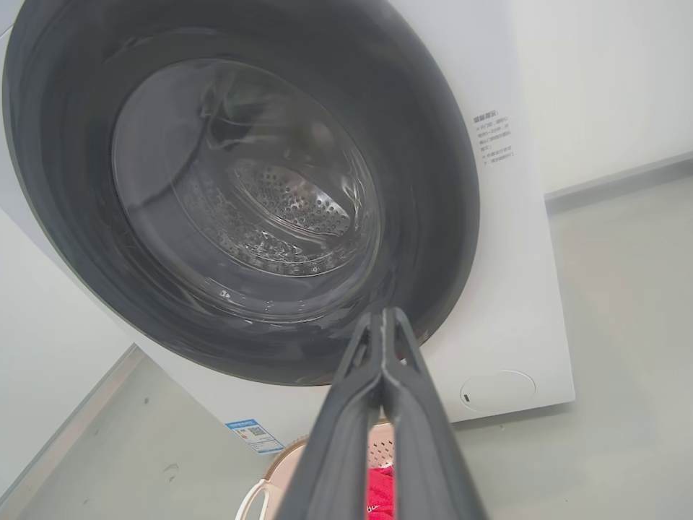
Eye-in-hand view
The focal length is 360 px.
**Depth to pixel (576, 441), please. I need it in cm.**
44cm

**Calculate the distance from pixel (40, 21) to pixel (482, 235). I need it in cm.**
41cm

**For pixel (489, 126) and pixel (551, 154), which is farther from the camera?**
pixel (551, 154)

